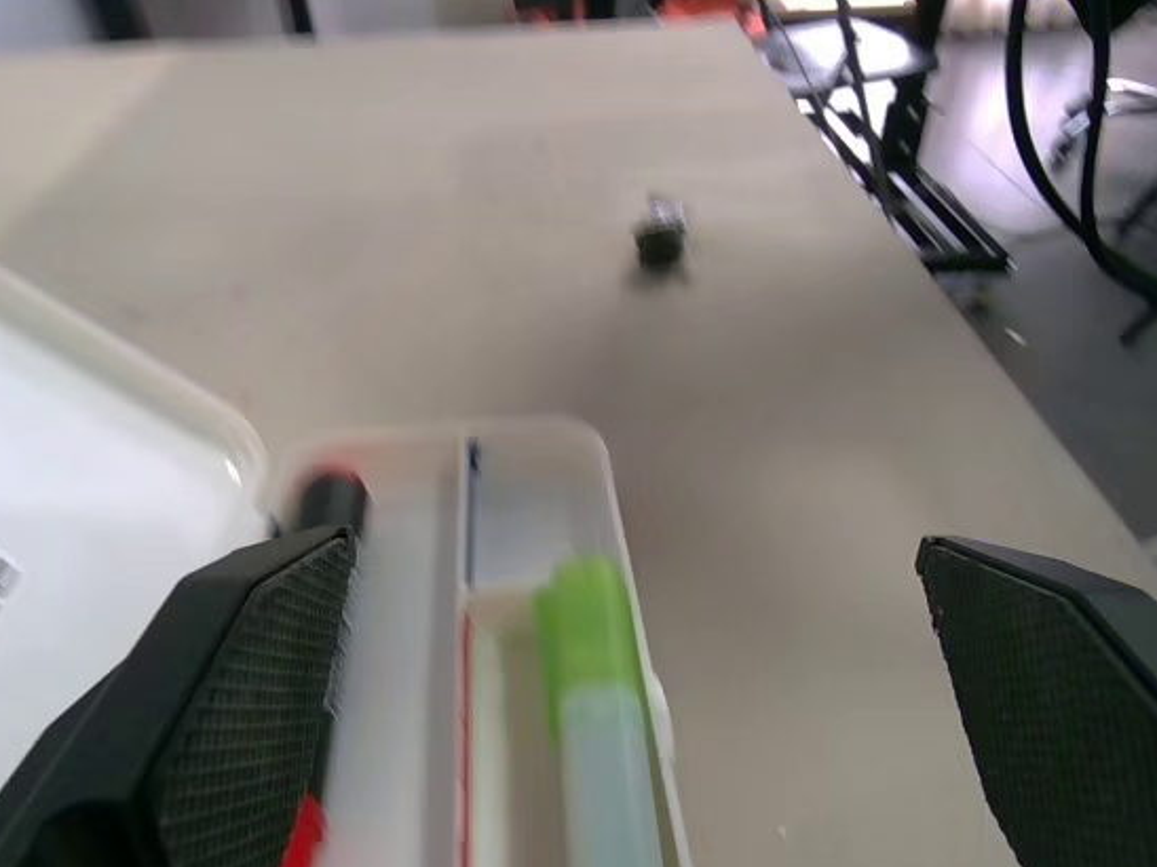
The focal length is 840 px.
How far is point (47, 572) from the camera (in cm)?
16.5
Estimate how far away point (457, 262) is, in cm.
33.2
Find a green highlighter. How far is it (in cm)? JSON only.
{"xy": [585, 614], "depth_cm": 17.0}
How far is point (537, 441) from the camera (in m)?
0.238
